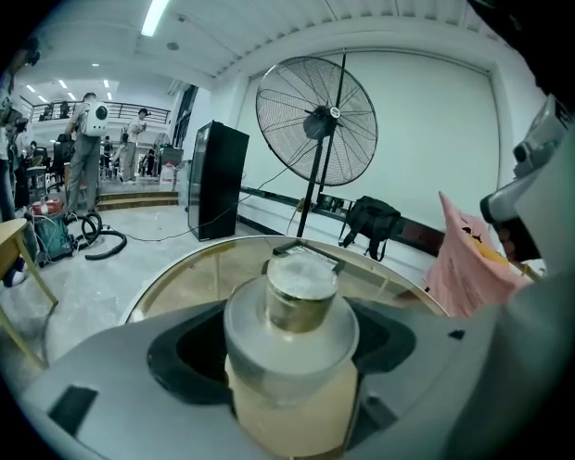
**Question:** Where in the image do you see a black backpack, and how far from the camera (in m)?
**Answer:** (372, 221), 1.096 m

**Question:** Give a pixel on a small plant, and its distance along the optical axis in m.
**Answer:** I don't see the small plant anywhere in the frame.

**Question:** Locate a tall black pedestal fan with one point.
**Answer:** (316, 121)

